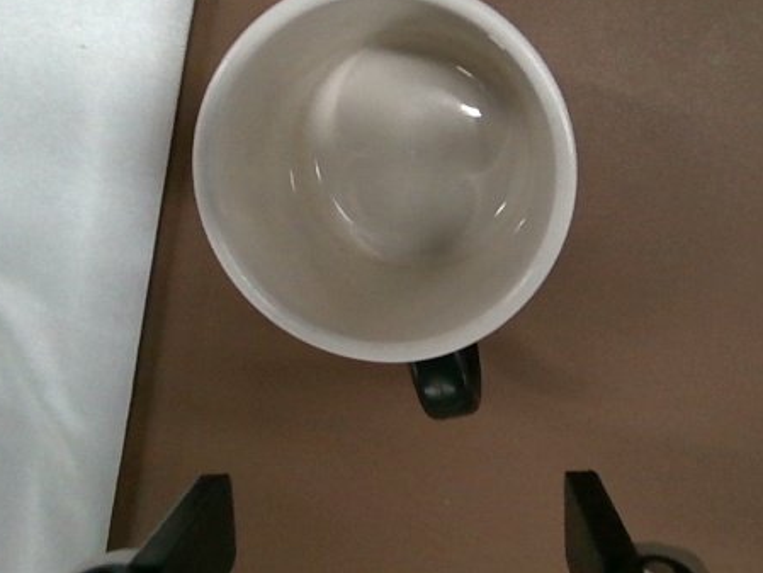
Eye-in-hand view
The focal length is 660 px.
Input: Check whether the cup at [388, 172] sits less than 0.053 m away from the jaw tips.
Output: No
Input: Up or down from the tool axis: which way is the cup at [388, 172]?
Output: Up
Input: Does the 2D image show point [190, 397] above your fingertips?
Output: Yes
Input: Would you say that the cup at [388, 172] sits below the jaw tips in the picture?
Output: No
